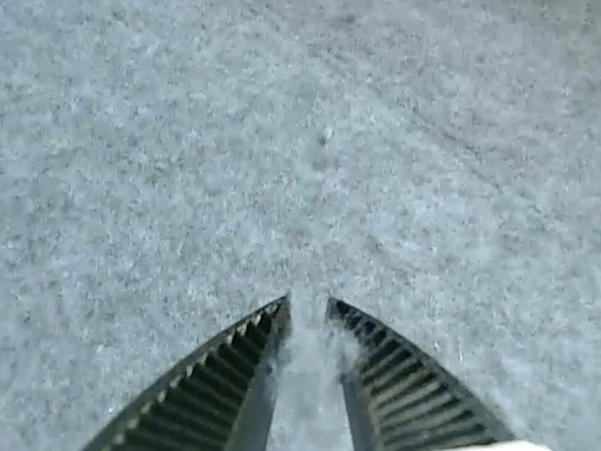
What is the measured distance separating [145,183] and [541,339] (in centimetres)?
15.4

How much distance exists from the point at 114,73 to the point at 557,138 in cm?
19.0

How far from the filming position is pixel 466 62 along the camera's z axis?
0.805ft

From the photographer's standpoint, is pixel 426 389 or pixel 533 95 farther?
pixel 533 95

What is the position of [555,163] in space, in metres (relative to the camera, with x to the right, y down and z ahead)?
(0.102, -0.025, 0.218)

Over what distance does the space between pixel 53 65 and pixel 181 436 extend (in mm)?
208

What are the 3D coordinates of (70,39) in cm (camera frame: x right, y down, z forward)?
(-10.3, -8.3, 25.3)

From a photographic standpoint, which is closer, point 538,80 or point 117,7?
point 538,80

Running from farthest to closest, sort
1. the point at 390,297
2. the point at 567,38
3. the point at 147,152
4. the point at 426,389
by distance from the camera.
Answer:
the point at 567,38 → the point at 147,152 → the point at 390,297 → the point at 426,389

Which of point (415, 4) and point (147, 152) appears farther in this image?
point (415, 4)

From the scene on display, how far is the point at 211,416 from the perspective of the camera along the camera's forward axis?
93 mm

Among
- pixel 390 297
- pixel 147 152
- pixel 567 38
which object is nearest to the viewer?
pixel 390 297

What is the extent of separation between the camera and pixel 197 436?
8.8 centimetres

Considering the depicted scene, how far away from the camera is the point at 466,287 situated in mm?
193

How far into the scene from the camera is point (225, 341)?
4.54 inches

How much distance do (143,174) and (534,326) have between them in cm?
15.4

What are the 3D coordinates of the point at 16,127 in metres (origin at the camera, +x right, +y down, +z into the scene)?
(-0.114, -0.039, 0.229)

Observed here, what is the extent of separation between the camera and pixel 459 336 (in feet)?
0.604

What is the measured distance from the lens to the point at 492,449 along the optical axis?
0.079 meters

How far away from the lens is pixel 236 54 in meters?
0.249

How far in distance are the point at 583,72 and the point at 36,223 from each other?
0.235 m

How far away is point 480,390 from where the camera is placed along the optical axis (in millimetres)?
176
